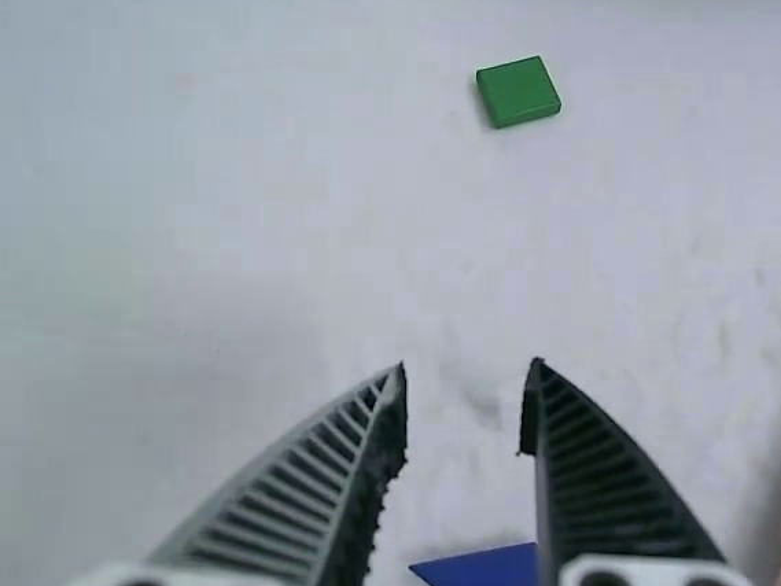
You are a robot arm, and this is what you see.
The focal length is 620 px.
Say whether the blue triangle appears up or down from the green square in the image. -> down
Does the width of the green square fall short of 6 cm? Answer yes or no. -> Yes.
Does the green square need moving right or left to be centred horizontally in the frame? -> left
